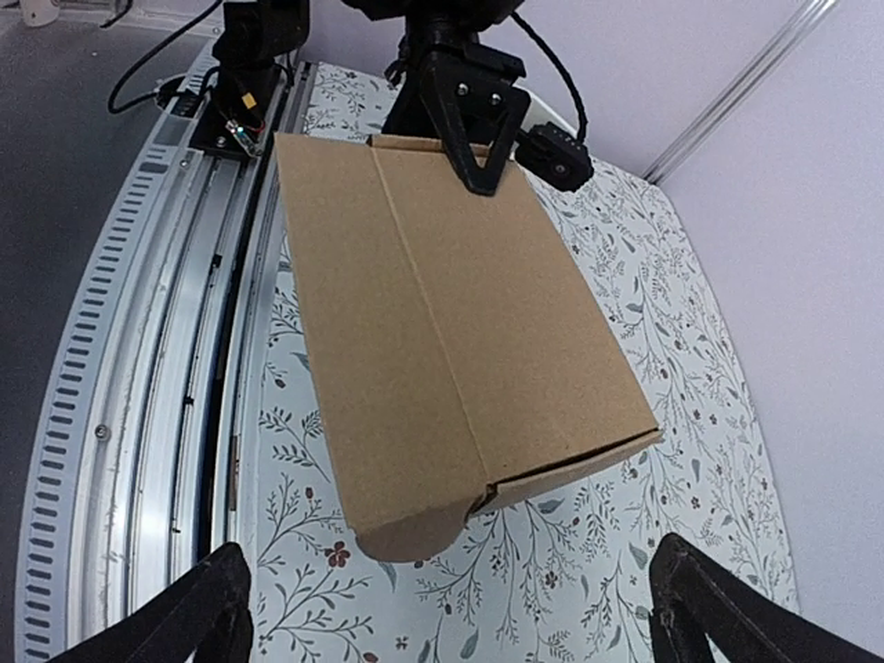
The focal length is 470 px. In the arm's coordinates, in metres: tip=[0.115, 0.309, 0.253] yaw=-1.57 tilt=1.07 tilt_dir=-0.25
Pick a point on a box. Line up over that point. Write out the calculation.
Box: at (477, 387)
Going straight down, the gripper lands at: (299, 587)
Offset right in the image ≈ 0.030 m
Offset up in the image ≈ 0.069 m
Image right, in the arm's axes = (cos(yaw), sin(yaw)) = (cos(-1.57), sin(-1.57)) = (0.001, -1.000)
Image up, in the arm's axes = (-sin(yaw), cos(yaw)) = (1.000, 0.001)
Move = offset right × image right + offset up × image up = 0.030 × (0.001, -1.000) + 0.069 × (1.000, 0.001) = (0.069, -0.030) m
Target = tip + move = (0.115, 0.309) + (0.069, -0.030) = (0.184, 0.279) m
Length of the move = √(0.069² + (-0.030)²) = 0.075 m
Lined up to begin with (within 0.02 m)? 0.075 ≥ 0.02, so no
